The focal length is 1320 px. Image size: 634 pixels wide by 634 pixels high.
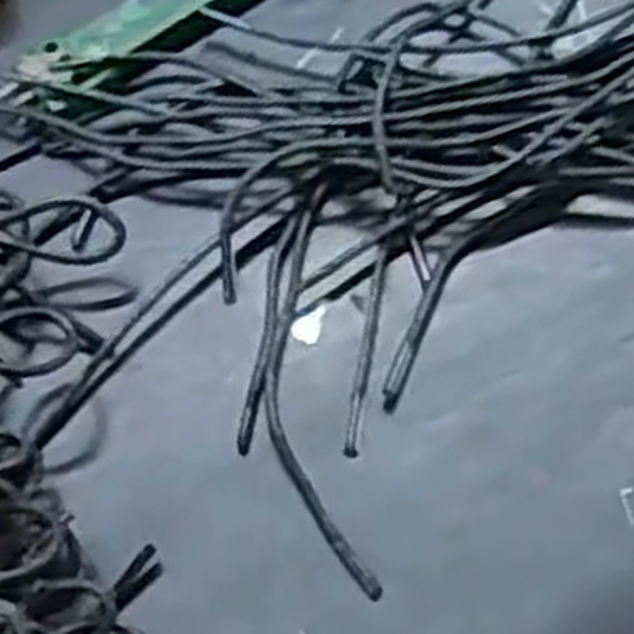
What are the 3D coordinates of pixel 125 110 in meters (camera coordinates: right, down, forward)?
(-0.053, -0.056, 0.368)

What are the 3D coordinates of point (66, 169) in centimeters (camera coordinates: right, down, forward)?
(-7.0, -4.1, 37.3)

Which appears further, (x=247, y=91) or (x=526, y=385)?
(x=247, y=91)

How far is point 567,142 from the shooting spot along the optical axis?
13.88 inches

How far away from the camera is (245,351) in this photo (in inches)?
13.30

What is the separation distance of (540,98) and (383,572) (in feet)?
0.45

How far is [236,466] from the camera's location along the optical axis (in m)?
0.32

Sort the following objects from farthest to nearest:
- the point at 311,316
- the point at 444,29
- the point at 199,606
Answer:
1. the point at 444,29
2. the point at 311,316
3. the point at 199,606

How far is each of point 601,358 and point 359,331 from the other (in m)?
0.06

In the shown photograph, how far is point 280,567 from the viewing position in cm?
31.0

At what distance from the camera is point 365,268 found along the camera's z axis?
1.142ft

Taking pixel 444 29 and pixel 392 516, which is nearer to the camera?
pixel 392 516

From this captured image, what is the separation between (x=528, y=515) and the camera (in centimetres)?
31.4

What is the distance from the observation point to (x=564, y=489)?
0.32 metres

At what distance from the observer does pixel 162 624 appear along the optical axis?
0.30 metres

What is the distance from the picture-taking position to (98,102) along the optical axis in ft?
1.21

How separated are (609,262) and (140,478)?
0.13 metres

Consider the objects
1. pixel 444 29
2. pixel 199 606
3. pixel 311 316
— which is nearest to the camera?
pixel 199 606

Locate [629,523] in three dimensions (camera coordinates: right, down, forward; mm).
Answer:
(73, 49, 311)

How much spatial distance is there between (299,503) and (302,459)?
11 mm

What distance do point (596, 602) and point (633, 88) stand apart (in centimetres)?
14.4
